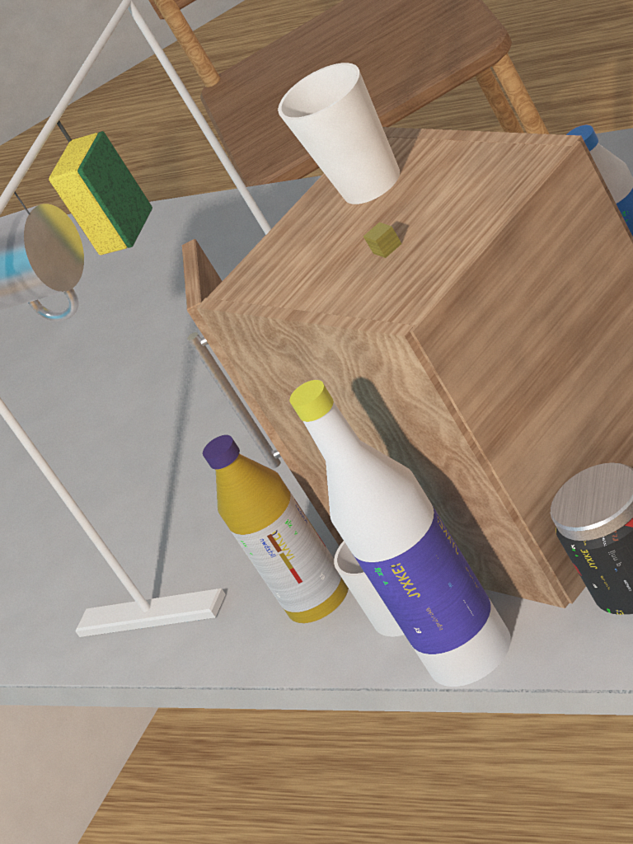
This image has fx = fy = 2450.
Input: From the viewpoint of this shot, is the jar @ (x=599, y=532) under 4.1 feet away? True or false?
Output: false
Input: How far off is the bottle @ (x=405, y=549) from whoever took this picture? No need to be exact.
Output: 6 feet.
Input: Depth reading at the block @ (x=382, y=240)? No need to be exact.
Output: The camera is 7 feet from the block @ (x=382, y=240).
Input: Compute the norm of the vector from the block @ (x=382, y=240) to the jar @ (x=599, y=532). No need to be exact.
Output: Just about 1 foot.
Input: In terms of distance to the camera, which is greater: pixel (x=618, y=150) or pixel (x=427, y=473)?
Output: Pixel (x=618, y=150) is more distant.
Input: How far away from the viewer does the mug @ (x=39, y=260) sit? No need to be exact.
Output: It's roughly 7 feet from the lens.
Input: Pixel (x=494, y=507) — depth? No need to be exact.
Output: 7 feet from the camera.
